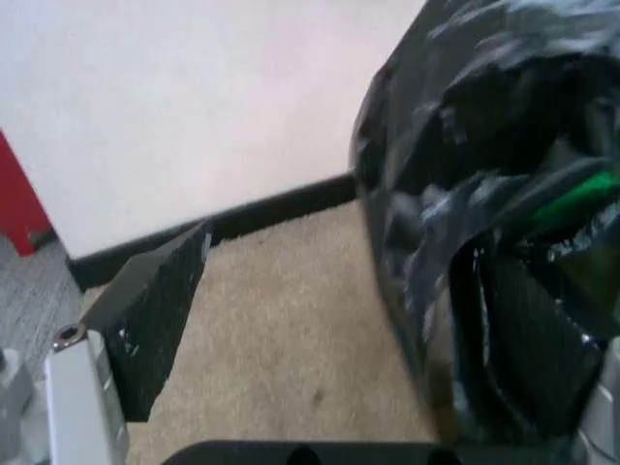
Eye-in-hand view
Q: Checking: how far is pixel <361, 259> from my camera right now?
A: 56.7 centimeters
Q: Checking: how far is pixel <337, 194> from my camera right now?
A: 65.1 centimeters
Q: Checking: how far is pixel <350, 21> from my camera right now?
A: 51.2 centimeters
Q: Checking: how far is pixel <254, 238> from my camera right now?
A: 63.0 centimeters
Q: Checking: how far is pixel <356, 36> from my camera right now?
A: 52.4 centimeters
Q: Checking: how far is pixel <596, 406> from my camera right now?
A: 7.0 centimeters
